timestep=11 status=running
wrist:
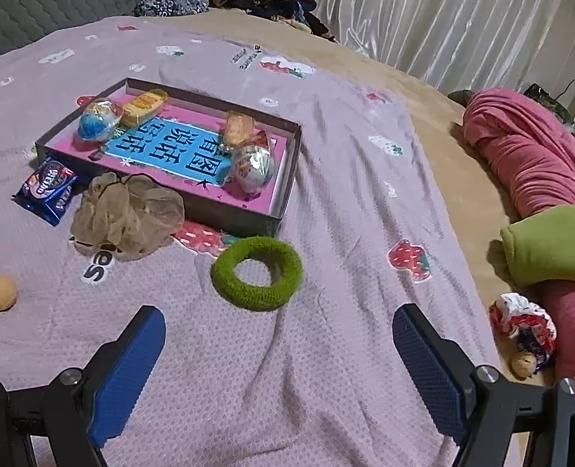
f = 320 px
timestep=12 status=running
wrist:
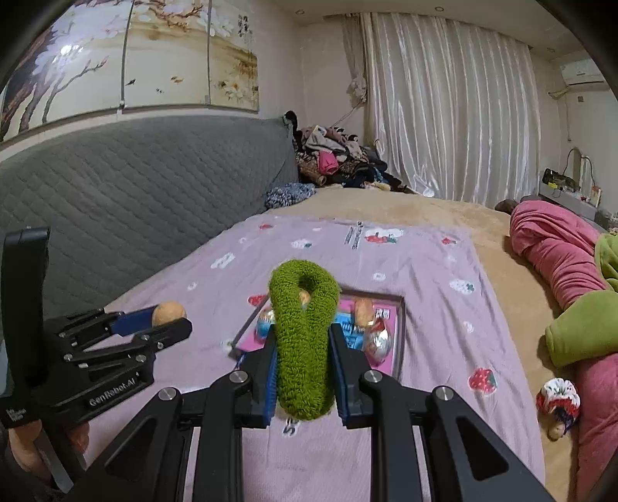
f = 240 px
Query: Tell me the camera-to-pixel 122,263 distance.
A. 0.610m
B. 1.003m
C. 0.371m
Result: A
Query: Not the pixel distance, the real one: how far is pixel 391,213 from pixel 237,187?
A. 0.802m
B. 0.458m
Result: A
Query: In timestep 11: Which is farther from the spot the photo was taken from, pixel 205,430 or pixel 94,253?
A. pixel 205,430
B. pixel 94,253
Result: B
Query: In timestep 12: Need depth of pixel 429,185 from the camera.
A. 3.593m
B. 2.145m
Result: B
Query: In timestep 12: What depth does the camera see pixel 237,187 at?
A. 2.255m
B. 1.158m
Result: B
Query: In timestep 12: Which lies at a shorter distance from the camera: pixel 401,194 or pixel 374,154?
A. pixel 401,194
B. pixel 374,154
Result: A
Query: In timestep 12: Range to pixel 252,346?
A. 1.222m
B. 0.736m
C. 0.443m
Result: C
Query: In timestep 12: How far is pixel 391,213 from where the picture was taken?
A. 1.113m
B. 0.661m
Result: A
